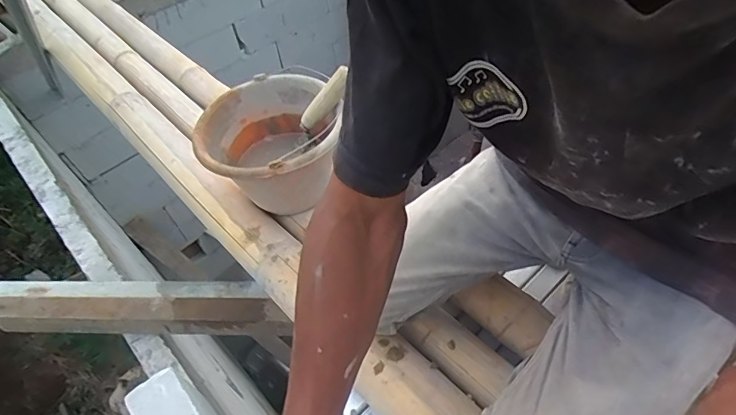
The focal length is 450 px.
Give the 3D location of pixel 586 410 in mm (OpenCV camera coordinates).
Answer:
(212, 197, 435)

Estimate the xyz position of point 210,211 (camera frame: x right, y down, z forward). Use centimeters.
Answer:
(-29.0, 0.7, 82.5)

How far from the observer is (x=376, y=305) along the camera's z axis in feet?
1.176

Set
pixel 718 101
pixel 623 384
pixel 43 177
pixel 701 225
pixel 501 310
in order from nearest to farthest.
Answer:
pixel 718 101 < pixel 701 225 < pixel 623 384 < pixel 501 310 < pixel 43 177

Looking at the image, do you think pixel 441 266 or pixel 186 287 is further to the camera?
pixel 186 287

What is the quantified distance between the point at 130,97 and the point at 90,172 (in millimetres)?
1363

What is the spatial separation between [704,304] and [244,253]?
64.0cm

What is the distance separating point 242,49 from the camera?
8.778ft

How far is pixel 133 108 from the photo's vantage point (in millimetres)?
1091

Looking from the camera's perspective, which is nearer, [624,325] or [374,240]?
[374,240]

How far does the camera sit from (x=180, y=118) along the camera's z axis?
110.2 centimetres

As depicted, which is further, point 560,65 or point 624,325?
point 624,325

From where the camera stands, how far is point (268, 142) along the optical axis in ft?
2.943

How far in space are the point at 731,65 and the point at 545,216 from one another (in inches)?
13.85

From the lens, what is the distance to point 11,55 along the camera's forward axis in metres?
1.815

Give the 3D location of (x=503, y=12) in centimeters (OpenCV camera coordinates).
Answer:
(7.6, -10.9, 25.0)

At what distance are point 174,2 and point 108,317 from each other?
6.431ft

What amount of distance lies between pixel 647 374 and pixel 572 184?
222mm

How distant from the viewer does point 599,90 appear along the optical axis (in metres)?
0.231

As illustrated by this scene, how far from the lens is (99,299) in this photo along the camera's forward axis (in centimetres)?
91.5

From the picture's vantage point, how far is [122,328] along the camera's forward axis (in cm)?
90.8

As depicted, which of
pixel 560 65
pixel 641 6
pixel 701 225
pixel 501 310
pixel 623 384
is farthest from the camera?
pixel 501 310

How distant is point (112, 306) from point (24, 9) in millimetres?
939
